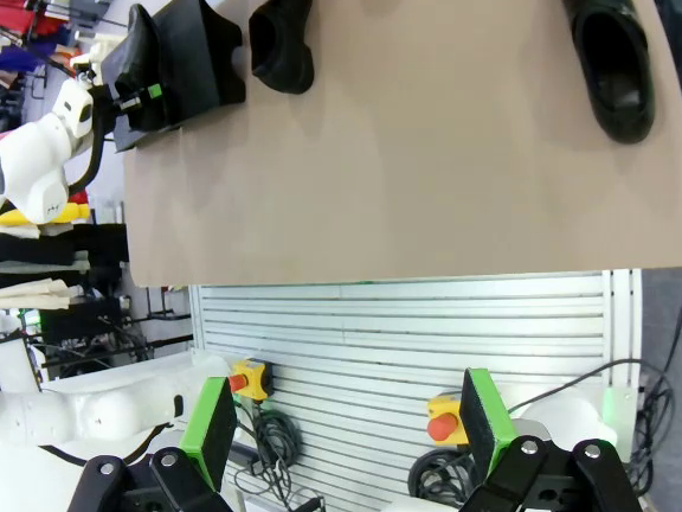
camera to the spot at [366, 123] distance pls
A: 59.7 cm
B: 88.8 cm
=> A
how much deeper in the frame is the spot at [172, 295] than the spot at [249, 1]
A: 91.9 cm
B: 44.5 cm
C: 190.0 cm
=> C
What's the z-distance of the spot at [72, 346] from the camera?
A: 296.0 cm
B: 557.7 cm
C: 83.4 cm
D: 157.1 cm
=> A
What's the camera depth reading for the spot at [578, 181]?
A: 83.9 cm
B: 11.5 cm
C: 43.3 cm
D: 22.3 cm
=> C
Depth of the spot at [249, 485] from the viewer?
A: 68.2 cm
B: 45.1 cm
C: 29.8 cm
D: 103.1 cm
=> D
Estimate the camera's range to the spot at [493, 295].
A: 29.4 cm
B: 64.1 cm
C: 139.6 cm
D: 13.5 cm
=> B
I'd like to know the distance between the spot at [578, 181] and the spot at [249, 1].
A: 67.3 cm
B: 14.3 cm
C: 31.0 cm
=> A
